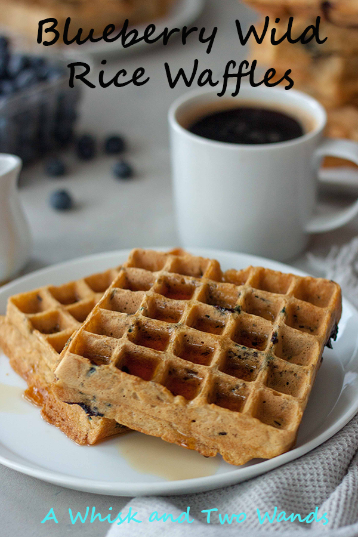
Prompt: Measured side to side, is the waffle located at (201, 354) larger than 14 cm? Answer yes or no.
Response: no

Prompt: How far from the camera would you say the waffle located at (201, 354) is? Report lengths in centimetres. No need to be exact.
Response: around 42 cm

